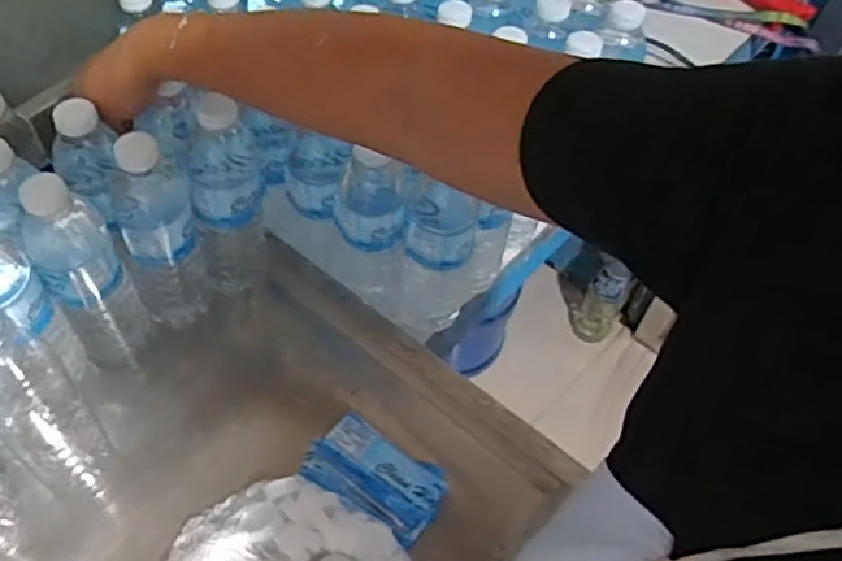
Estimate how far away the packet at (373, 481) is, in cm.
59.0
